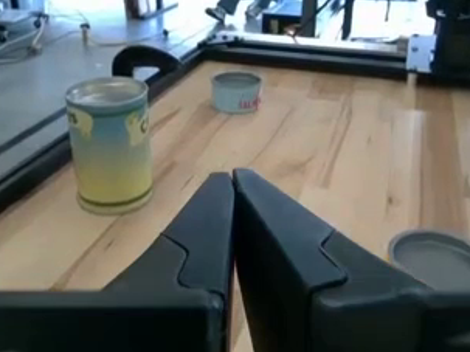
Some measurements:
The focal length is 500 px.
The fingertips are 18.6 cm off the table.
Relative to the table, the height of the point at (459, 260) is 2.9 cm.
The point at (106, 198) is 1.5 cm above the table.
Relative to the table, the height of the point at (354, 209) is 0.0 cm.
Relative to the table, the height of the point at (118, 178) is 3.2 cm.
